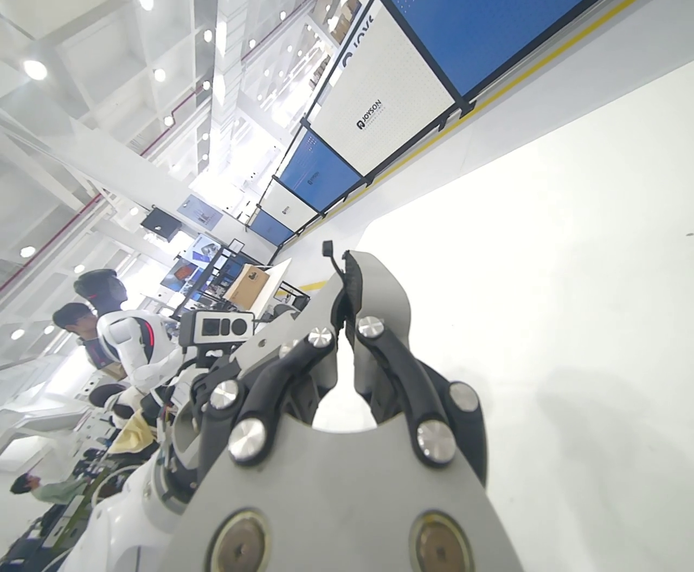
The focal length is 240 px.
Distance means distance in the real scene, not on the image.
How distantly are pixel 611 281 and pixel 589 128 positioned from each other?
219mm

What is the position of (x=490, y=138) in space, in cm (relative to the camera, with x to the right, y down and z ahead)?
(87.4, -90.2, 168.4)

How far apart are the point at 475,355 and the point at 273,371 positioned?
0.808 ft

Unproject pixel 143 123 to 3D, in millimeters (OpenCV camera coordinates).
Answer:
(-3477, -2268, 3782)

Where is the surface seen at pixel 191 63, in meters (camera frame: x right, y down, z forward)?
(-2.796, -3.280, 3.873)

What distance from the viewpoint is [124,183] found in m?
3.33

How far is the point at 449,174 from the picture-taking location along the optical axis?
6.074ft

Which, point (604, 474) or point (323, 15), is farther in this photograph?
point (323, 15)

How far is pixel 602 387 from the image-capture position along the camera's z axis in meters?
0.18

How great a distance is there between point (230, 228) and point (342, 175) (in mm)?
2577

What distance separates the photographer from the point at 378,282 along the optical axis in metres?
0.10

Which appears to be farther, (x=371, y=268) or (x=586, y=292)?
(x=586, y=292)

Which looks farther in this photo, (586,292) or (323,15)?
(323,15)

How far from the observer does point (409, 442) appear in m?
0.06

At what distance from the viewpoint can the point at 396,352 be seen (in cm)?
7.9

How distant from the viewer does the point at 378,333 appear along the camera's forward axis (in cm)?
8.5

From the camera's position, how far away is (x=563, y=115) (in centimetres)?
130.7

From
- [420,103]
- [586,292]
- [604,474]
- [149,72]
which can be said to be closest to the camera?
[604,474]

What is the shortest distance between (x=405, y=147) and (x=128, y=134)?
4.25m

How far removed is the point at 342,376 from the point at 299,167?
3388 mm

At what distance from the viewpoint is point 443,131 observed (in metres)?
2.30

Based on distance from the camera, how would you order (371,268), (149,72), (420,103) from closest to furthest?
1. (371,268)
2. (420,103)
3. (149,72)

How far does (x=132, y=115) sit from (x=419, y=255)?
5471mm
